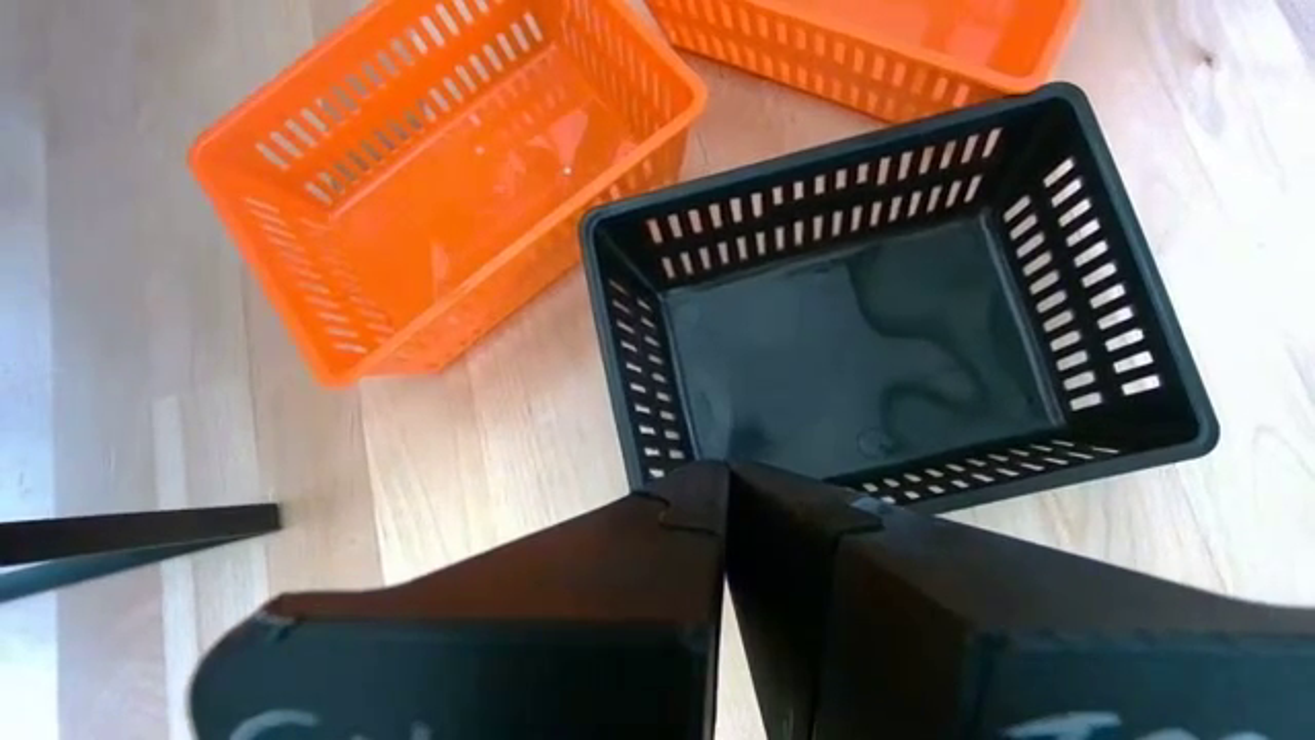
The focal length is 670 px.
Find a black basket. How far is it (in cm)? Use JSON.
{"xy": [884, 315], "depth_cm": 23.9}
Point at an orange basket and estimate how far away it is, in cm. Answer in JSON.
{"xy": [403, 173], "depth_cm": 28.5}
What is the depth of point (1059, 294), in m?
0.216
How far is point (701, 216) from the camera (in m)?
0.214
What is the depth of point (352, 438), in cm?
26.6
